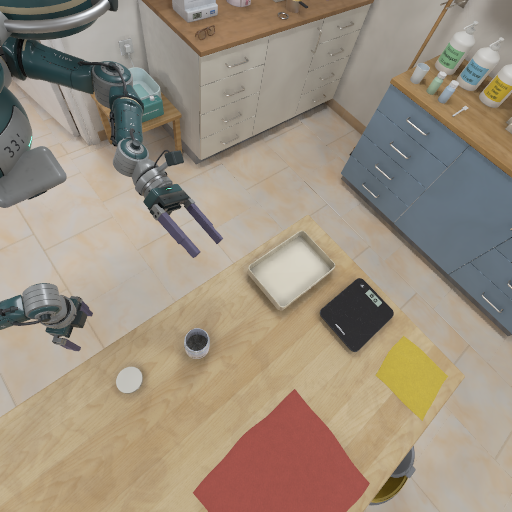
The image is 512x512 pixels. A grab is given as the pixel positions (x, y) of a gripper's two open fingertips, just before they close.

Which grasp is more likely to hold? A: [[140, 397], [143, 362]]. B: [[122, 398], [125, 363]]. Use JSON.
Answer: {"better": "B", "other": "slips"}

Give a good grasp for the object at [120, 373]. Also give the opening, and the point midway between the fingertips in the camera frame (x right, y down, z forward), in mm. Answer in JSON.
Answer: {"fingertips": [[128, 363], [131, 396]], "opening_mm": 85, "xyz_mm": [-347, 340, 863]}

